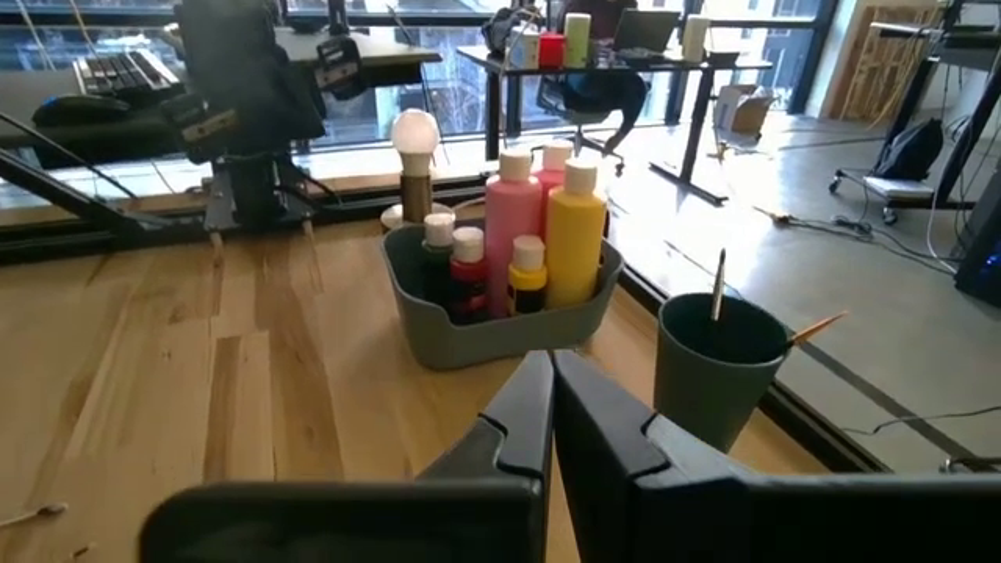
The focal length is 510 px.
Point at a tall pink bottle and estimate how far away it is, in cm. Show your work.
Pixel: (512, 186)
Endpoints: (485, 233), (538, 233)
Span in pixels = 538 - 485 = 53 px
Physical span ~ 4.7 cm
Depth = focal length * physical span / span in pixels = 510 * 4.7 / 53 = 45.2 cm
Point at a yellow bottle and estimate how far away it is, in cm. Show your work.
Pixel: (574, 208)
Endpoints: (564, 306), (582, 162)
Span in pixels = sqrt((582 - 564)**2 + (306 - 162)**2) = 145 px
Physical span ~ 12.8 cm
Depth = focal length * physical span / span in pixels = 510 * 12.8 / 145 = 45.0 cm
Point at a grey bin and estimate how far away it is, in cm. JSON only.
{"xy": [449, 346], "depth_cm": 41.7}
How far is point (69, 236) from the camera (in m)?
0.588
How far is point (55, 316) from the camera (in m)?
0.482
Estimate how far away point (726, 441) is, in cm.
34.1
